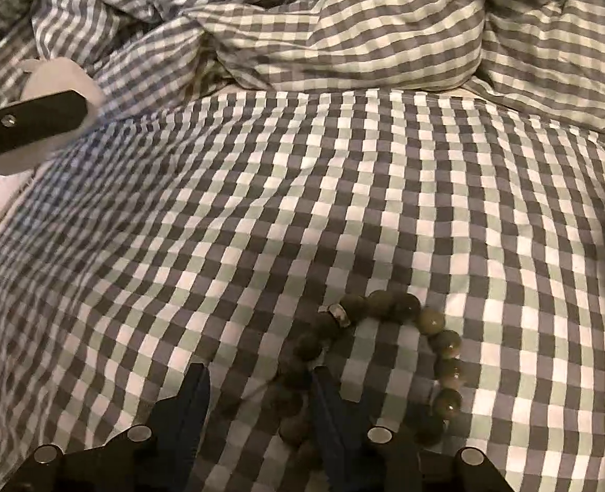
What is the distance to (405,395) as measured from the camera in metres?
0.109

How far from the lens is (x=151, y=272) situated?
16.9 centimetres

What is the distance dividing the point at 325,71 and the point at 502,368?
23.5 centimetres

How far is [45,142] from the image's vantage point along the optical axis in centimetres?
9.8

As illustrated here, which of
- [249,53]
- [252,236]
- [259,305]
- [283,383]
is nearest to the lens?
[283,383]

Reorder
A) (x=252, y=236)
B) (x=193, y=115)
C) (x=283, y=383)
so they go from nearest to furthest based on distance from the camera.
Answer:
(x=283, y=383)
(x=252, y=236)
(x=193, y=115)

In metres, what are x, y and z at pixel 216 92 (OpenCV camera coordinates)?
(-0.087, -0.170, 0.314)

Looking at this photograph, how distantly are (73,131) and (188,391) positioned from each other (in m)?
0.116

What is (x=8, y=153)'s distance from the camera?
0.270ft

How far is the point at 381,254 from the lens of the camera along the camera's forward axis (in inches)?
5.98

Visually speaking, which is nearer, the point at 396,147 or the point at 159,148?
the point at 396,147

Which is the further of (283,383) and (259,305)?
(259,305)

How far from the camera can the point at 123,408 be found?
118 millimetres

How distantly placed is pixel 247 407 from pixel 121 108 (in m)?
0.332

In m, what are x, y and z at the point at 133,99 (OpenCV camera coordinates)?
(-0.174, -0.166, 0.289)

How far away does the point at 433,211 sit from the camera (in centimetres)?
16.0

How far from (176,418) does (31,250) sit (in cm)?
25.6

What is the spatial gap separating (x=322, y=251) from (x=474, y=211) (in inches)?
3.36

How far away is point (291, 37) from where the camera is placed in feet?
0.766

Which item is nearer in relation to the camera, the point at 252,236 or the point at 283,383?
the point at 283,383

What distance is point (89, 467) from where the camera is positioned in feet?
0.171

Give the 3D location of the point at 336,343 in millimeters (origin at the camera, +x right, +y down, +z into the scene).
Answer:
(14, 39, 127)

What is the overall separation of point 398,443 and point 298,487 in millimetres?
51
